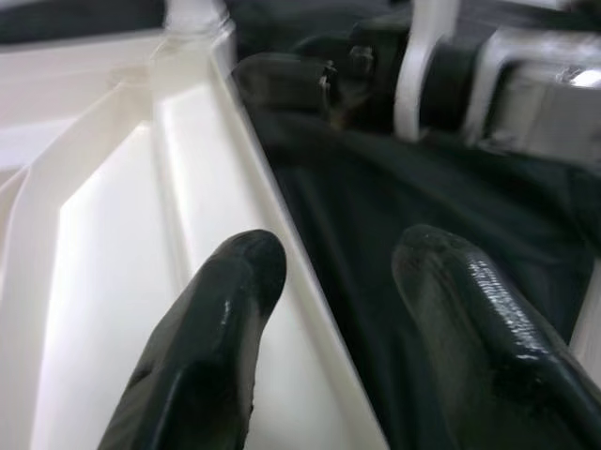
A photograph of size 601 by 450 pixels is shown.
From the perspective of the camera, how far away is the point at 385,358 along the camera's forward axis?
15.0 cm

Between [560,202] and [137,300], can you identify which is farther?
[560,202]

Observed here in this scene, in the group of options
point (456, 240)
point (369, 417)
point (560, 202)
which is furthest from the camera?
point (560, 202)

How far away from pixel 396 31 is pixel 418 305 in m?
0.127

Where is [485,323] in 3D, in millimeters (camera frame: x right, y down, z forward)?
(29, 16, 61)

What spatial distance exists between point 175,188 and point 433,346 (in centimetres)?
16.8

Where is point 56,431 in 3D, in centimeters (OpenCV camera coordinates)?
(-8.6, 7.2, 13.0)

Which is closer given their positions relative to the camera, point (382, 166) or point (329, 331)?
point (329, 331)

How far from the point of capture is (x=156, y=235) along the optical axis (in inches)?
7.35

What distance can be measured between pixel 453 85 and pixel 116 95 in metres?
0.210

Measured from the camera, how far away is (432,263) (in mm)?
78

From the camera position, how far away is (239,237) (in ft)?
0.302

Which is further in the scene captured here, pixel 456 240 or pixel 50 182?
pixel 50 182

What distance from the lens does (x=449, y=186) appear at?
23.2cm

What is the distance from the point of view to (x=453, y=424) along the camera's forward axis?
71 mm

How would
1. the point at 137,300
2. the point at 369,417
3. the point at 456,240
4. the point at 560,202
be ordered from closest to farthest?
the point at 456,240
the point at 369,417
the point at 137,300
the point at 560,202

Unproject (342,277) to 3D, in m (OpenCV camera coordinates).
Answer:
(0.018, 0.026, 0.182)

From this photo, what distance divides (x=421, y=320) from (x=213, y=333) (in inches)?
1.89

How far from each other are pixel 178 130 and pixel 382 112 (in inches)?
5.24

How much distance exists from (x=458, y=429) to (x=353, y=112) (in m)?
0.145

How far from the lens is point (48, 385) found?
140 millimetres

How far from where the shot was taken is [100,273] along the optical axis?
0.175 m

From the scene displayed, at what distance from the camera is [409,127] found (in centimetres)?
17.4
